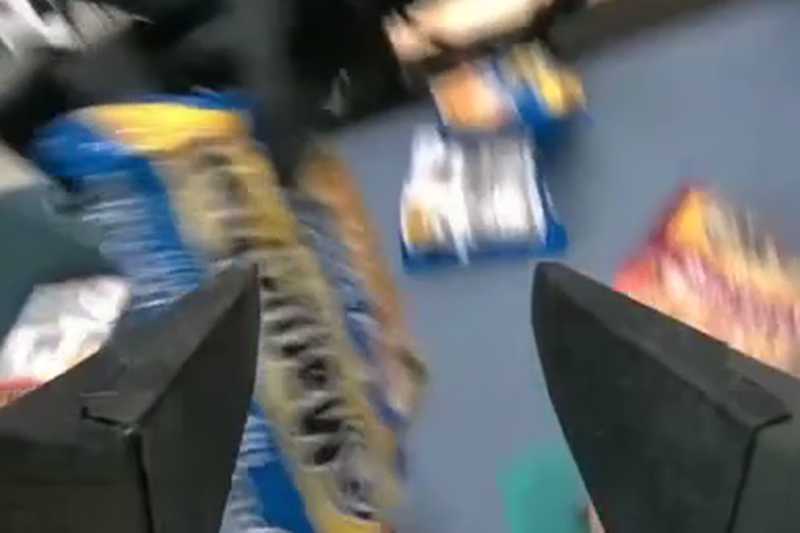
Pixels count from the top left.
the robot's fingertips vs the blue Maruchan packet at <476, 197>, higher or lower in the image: lower
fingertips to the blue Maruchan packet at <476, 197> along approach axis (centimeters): 34.5
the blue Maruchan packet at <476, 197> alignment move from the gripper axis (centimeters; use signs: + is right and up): (8.8, -12.3)
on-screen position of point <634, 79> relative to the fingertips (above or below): above
